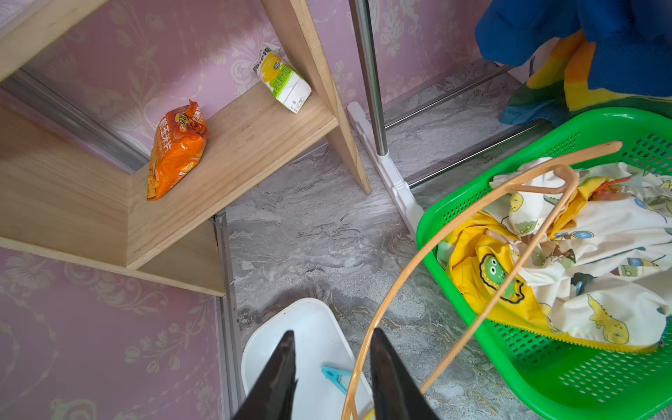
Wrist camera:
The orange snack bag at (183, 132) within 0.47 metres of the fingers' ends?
Yes.

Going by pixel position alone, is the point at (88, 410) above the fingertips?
No.

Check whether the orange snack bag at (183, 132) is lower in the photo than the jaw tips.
No.

